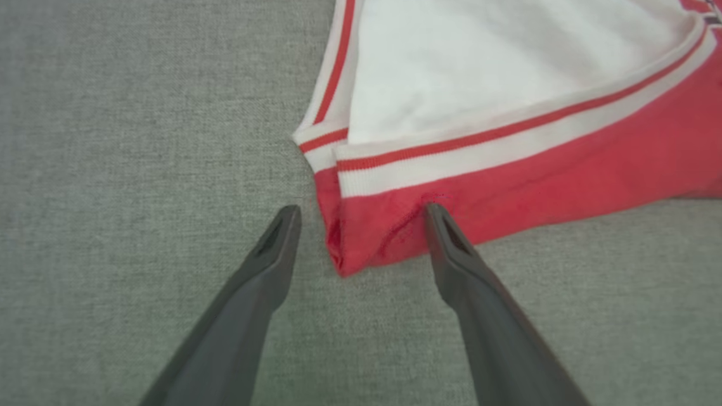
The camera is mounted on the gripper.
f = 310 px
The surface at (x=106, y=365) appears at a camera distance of 9.1 centimetres.
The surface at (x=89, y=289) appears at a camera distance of 9.3 centimetres.
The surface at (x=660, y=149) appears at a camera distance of 11.9 centimetres.
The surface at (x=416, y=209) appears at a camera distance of 10.6 centimetres.
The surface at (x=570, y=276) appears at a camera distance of 11.0 centimetres.
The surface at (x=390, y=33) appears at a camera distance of 11.7 centimetres.
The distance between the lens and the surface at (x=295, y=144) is 10.7 centimetres.
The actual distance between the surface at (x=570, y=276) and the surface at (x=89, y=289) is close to 16.1 centimetres.
